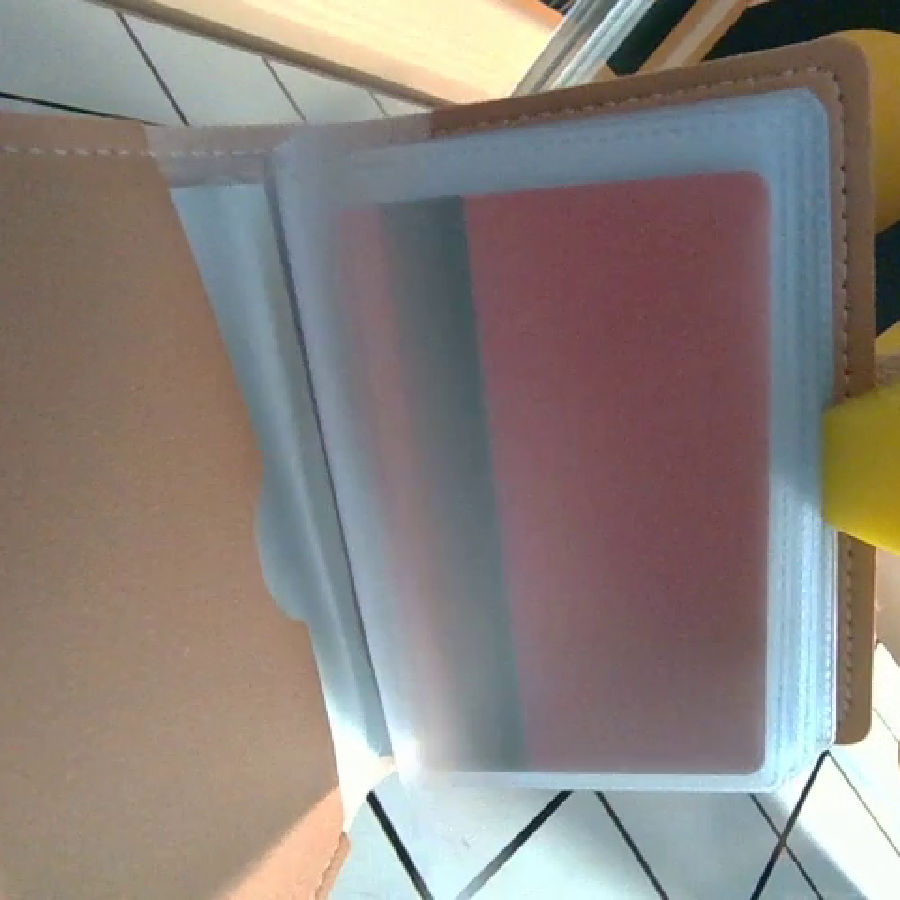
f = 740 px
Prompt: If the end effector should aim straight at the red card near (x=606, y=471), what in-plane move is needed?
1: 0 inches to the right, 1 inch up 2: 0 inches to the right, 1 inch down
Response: 1

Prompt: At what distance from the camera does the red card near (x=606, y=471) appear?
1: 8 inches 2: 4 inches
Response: 2

